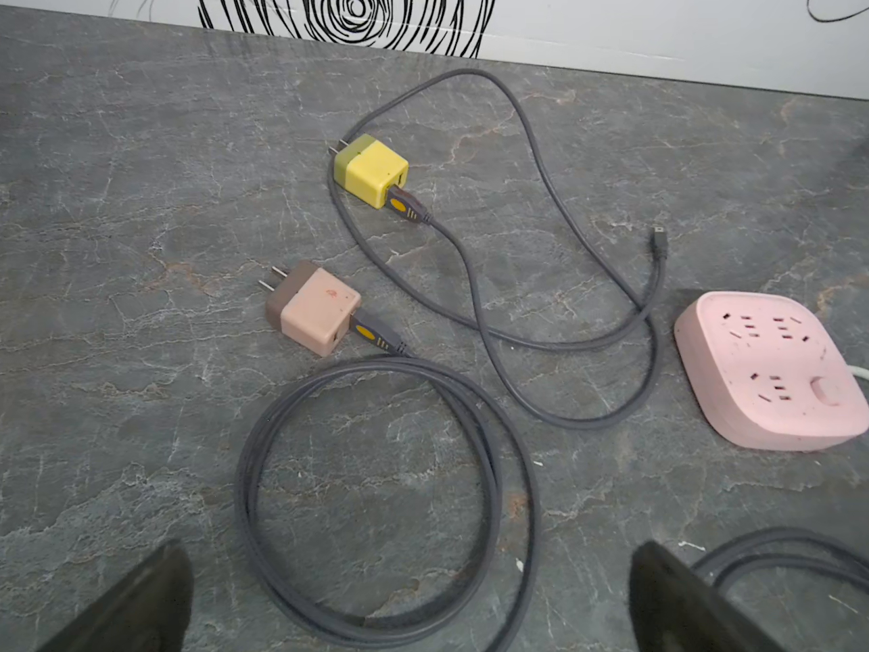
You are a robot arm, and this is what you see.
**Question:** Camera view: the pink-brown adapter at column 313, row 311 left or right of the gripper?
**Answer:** Left

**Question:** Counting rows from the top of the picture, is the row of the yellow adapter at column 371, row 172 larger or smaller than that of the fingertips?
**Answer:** Smaller

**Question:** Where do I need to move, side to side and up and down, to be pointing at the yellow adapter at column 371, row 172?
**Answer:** 3 centimeters to the left, 1 centimeter up

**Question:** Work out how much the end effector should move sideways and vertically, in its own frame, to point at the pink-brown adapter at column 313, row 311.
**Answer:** 6 centimeters to the left / 4 centimeters down

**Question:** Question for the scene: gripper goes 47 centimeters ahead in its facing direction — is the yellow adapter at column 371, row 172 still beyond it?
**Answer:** Nope

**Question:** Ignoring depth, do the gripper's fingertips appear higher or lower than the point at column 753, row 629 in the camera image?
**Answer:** Higher

